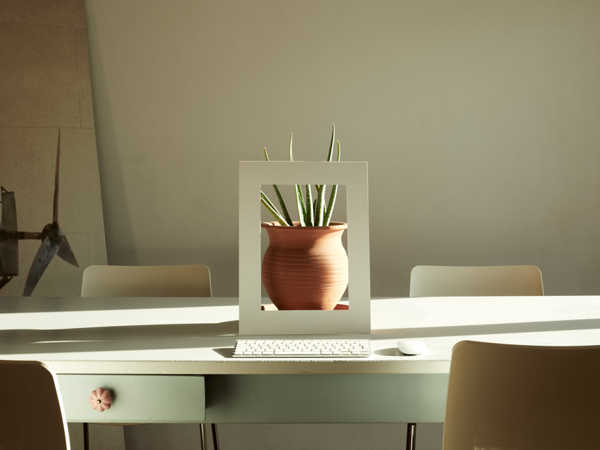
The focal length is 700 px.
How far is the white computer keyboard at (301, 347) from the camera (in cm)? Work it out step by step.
Opposite edges: (234, 347), (370, 347)
Real size ≈ 31.7 cm
Size in pixels = 370 − 234 = 136 px
Distance = focal length × real size ÷ size in pixels = 700 × 31.7 ÷ 136 = 163.2 cm
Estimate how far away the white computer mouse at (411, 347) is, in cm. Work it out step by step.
Opposite edges: (397, 346), (426, 346)
Real size ≈ 6.6 cm
Size in pixels = 426 − 397 = 29 px
Distance = focal length × real size ÷ size in pixels = 700 × 6.6 ÷ 29 = 159.3 cm
